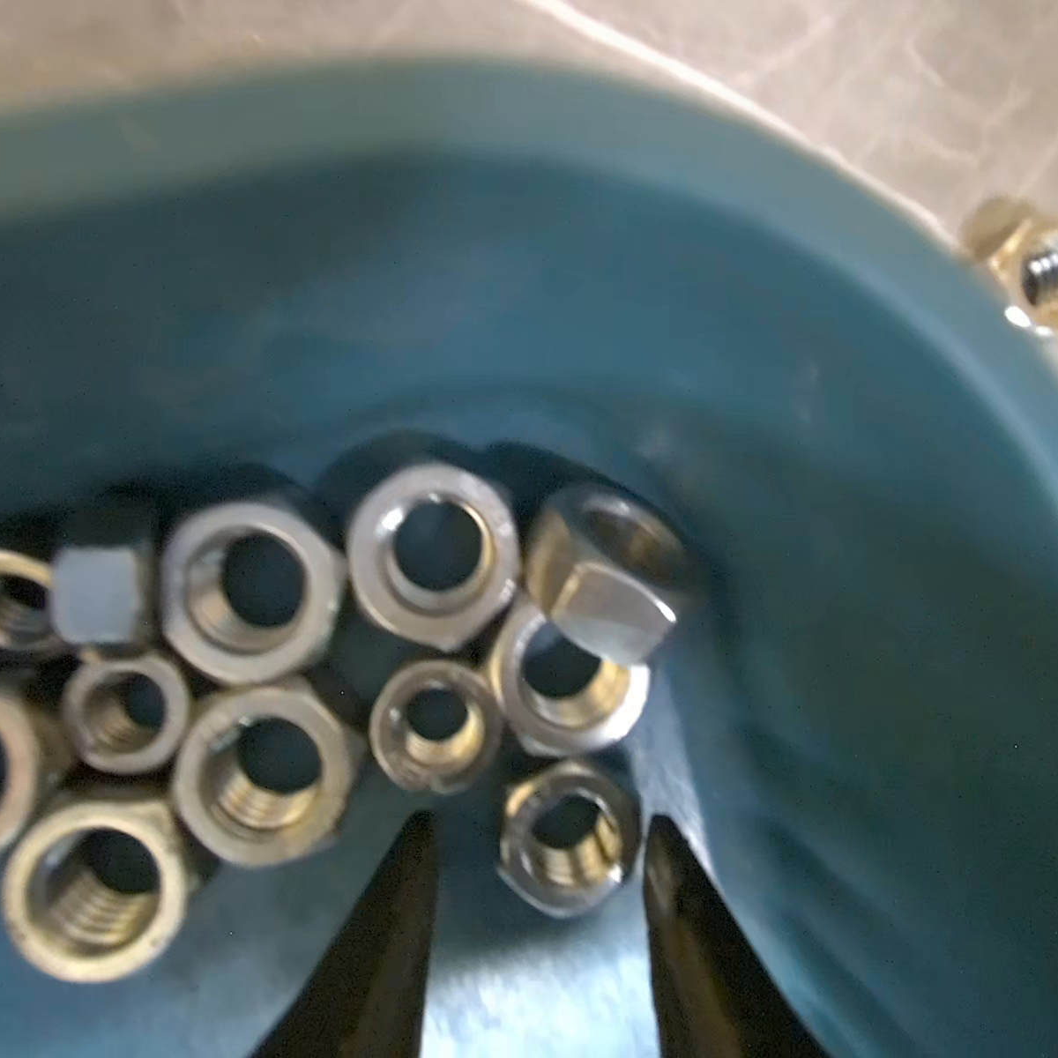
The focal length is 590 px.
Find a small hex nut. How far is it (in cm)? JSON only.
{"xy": [108, 553], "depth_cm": 7.5}
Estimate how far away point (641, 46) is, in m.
0.100
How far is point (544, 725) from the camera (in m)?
0.088
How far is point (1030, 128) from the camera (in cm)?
10.9
